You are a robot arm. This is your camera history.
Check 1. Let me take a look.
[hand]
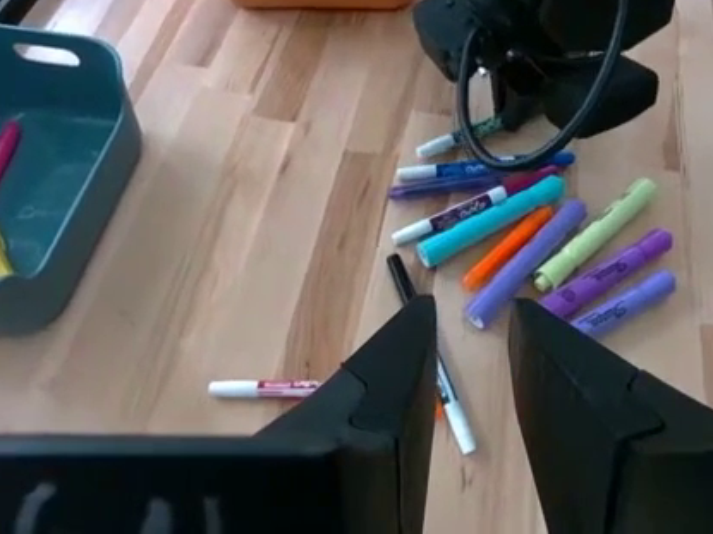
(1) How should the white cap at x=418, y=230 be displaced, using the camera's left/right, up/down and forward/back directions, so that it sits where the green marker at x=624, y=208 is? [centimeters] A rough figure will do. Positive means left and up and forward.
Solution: (-15, 2, 0)
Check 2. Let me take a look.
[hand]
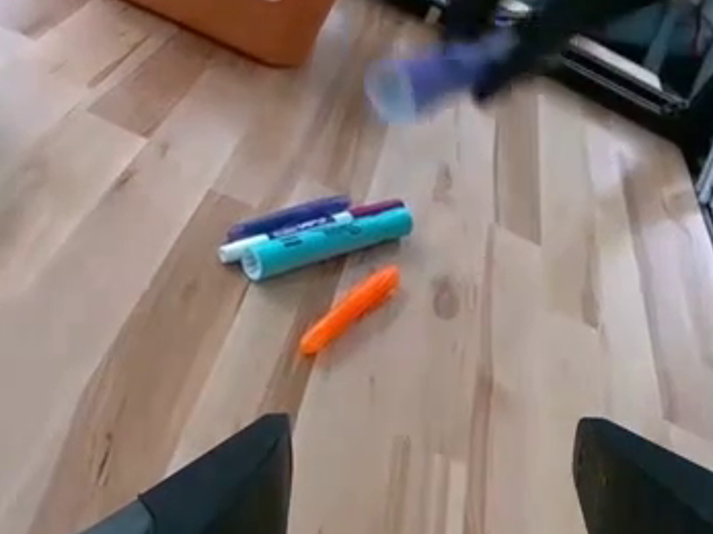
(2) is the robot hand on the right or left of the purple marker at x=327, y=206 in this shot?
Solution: right
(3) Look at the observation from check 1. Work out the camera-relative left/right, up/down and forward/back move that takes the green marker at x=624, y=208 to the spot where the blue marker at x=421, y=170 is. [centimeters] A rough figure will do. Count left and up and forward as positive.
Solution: (15, 3, 2)
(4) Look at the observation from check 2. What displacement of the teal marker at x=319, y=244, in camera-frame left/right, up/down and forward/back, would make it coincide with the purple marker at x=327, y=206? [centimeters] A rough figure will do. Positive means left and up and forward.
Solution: (0, 3, 3)
